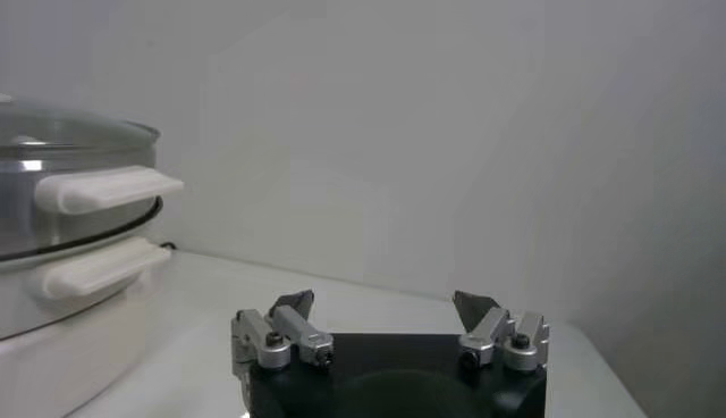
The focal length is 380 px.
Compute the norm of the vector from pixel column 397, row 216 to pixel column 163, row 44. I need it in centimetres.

The distance is about 43.9 centimetres.

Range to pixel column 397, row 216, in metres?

Roughly 0.573 metres.

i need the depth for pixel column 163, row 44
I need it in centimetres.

56.5 centimetres from the camera.

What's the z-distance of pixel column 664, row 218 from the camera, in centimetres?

Approximately 51.1 centimetres.

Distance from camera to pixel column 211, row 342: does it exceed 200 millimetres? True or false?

true

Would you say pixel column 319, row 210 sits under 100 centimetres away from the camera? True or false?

true

